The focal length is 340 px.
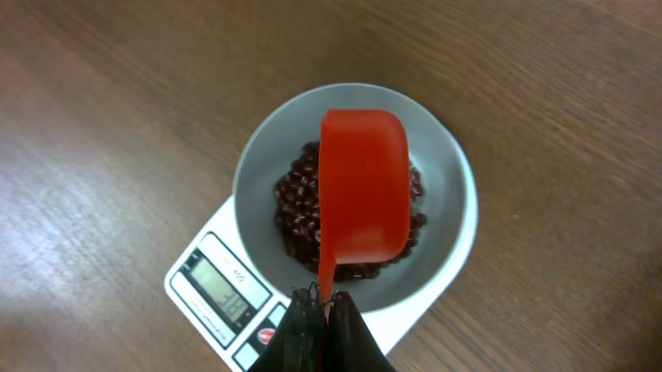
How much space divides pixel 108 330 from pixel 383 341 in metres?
0.23

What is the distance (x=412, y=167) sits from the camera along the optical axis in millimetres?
208

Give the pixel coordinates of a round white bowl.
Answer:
[253,176]

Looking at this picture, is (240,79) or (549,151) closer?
(549,151)

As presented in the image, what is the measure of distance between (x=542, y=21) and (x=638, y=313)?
216 millimetres

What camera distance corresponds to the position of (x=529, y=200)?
23.5 cm

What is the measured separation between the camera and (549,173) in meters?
0.24

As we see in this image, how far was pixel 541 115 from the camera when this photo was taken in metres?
0.24

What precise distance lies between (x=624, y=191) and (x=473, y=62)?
138 mm

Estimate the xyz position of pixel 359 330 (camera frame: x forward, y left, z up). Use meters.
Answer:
(0.071, -0.007, -0.031)

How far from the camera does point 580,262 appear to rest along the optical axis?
0.728 feet

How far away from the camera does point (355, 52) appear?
11.04 inches

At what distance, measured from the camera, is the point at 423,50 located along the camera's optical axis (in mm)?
270

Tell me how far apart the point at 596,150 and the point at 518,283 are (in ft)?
0.36

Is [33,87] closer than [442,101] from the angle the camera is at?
No

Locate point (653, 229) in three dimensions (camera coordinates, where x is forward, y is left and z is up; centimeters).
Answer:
(21.8, -21.3, -2.9)

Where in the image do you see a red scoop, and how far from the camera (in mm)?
(362, 181), 100 mm

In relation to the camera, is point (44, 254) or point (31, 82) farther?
point (31, 82)

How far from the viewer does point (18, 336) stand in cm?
28.7
